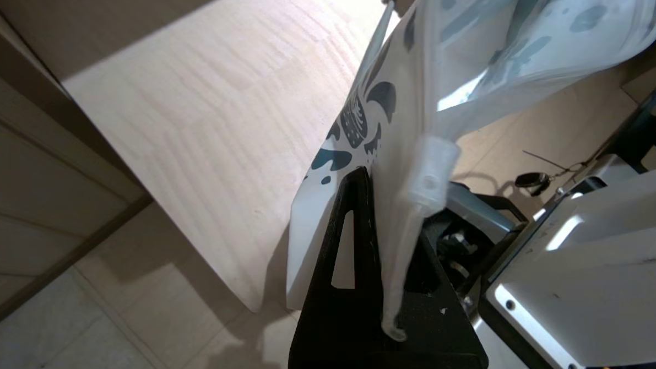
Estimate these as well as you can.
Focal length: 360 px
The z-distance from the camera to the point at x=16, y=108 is four hundred seventy-one millimetres.
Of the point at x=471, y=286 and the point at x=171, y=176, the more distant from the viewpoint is the point at x=471, y=286.
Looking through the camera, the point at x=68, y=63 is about two hundred fifty-eight millimetres away.
